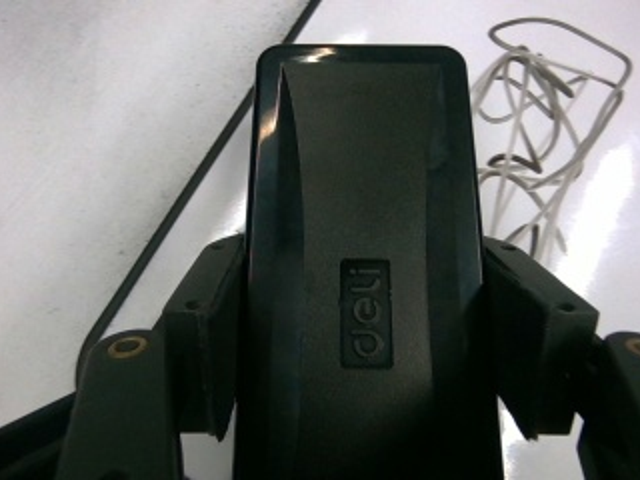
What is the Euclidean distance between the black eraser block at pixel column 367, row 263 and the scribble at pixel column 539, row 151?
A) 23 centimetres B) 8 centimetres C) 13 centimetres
B
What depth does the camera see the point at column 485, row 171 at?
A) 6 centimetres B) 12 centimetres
B
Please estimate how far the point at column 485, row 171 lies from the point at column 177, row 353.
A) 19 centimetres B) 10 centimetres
B
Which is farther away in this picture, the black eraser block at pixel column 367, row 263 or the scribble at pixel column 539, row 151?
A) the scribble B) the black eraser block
A
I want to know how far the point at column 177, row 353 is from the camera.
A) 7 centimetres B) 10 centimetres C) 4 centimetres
A
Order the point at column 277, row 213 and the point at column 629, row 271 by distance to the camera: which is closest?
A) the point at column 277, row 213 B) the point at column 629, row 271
A
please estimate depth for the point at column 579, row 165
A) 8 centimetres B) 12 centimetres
B
